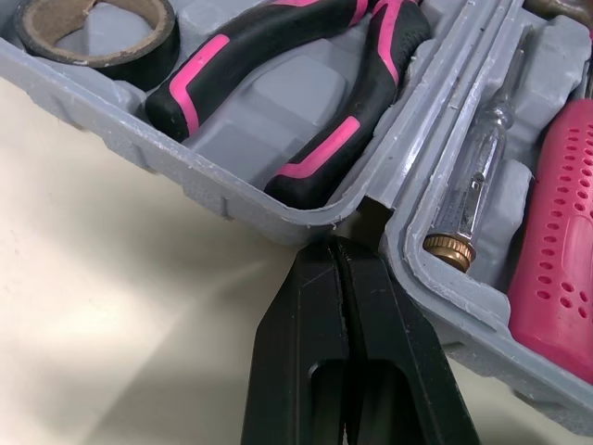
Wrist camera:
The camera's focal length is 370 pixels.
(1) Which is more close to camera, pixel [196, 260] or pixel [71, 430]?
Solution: pixel [71, 430]
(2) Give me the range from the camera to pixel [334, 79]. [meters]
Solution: 0.12
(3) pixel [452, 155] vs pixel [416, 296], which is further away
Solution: pixel [452, 155]
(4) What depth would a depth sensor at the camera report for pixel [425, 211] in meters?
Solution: 0.09
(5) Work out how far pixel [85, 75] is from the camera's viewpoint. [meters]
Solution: 0.09
